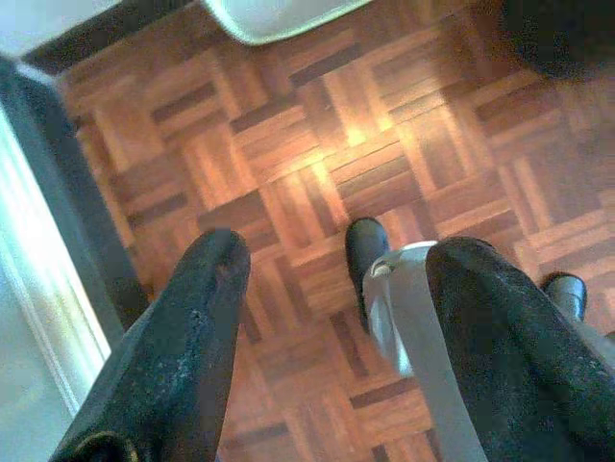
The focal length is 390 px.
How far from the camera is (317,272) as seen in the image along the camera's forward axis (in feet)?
2.235

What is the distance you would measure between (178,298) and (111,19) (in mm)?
722

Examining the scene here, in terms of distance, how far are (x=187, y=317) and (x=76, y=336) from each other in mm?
663

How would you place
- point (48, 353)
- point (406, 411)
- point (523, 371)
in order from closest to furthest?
point (523, 371)
point (48, 353)
point (406, 411)

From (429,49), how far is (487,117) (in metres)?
0.148

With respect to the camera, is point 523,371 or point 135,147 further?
point 135,147

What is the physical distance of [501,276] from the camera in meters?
0.074

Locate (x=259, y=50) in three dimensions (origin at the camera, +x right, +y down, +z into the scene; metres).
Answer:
(-0.083, -0.312, 0.651)

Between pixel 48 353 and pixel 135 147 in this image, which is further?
pixel 135 147

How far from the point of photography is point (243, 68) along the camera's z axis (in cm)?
65.9

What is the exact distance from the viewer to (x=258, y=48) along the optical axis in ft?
2.133

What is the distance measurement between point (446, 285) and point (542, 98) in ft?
2.207

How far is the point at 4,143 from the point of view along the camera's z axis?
59.9 cm

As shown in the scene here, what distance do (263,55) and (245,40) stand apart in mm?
65

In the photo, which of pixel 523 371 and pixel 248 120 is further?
pixel 248 120

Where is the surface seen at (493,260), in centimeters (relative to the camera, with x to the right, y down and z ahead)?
(3.9, 0.5, 8.1)

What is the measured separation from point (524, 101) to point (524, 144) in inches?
2.76

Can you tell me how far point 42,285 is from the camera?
1.945ft

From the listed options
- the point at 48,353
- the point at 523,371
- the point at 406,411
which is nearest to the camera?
the point at 523,371

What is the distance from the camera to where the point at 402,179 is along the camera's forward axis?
651mm

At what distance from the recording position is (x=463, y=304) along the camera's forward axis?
0.083 metres

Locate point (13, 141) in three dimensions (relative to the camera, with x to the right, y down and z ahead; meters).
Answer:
(-0.463, -0.146, 0.601)

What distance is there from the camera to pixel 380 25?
0.629m
